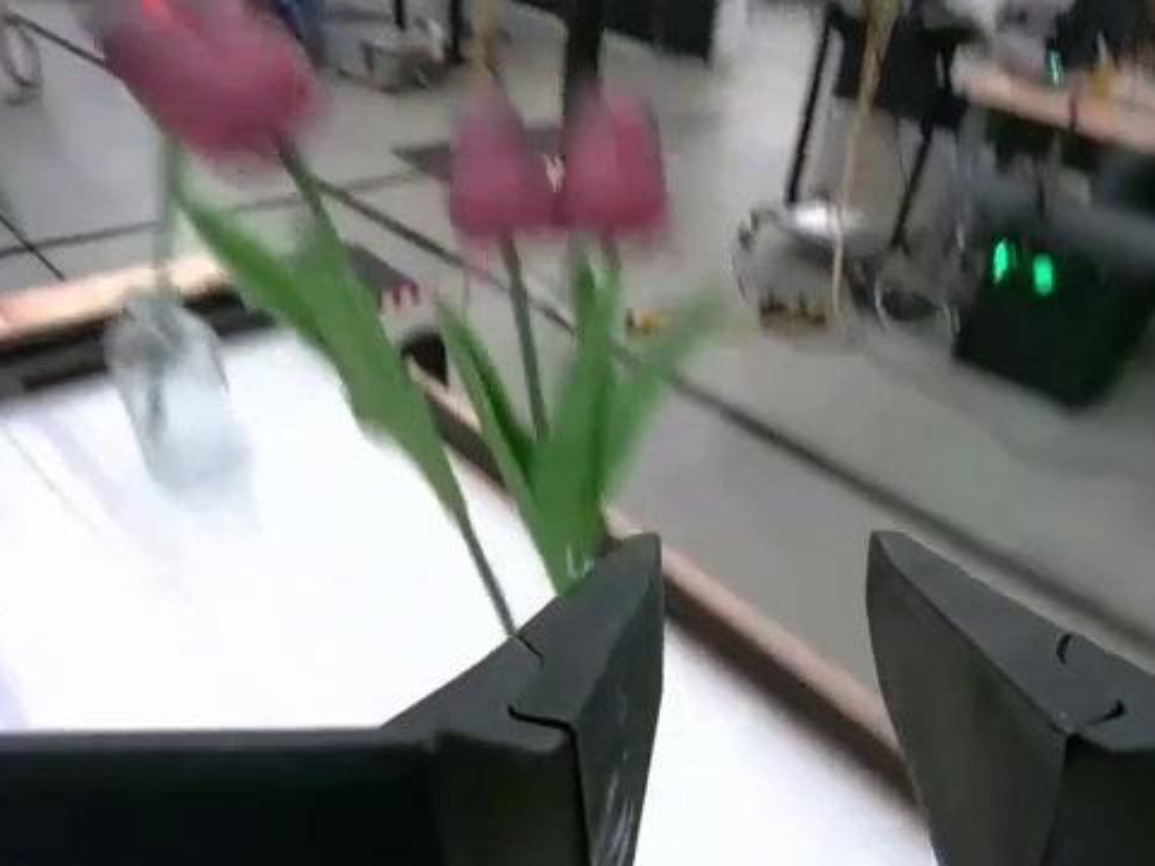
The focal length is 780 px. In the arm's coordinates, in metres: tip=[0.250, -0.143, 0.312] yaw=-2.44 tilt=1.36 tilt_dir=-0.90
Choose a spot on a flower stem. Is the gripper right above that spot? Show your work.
Flower stem: pixel (506, 244)
Where the gripper would land: below the image
Gap right in the image ≈ -0.066 m
Gap up in the image ≈ 0.145 m
Image right, in the arm's axes = (cos(yaw), sin(yaw)) = (cos(-2.44), sin(-2.44)) = (-0.764, -0.645)
Image up, in the arm's axes = (-sin(yaw), cos(yaw)) = (0.645, -0.764)
Move = gap right · image right + gap up · image up = -0.066 · (-0.764, -0.645) + 0.145 · (0.645, -0.764) = (0.144, -0.068) m
Goal = tip + move = (0.250, -0.143) + (0.144, -0.068) = (0.394, -0.211) m
Distance to move = √(0.144² + (-0.068)²) = 0.159 m
Lined up (within 0.02 m)? 0.159 ≥ 0.02, so no
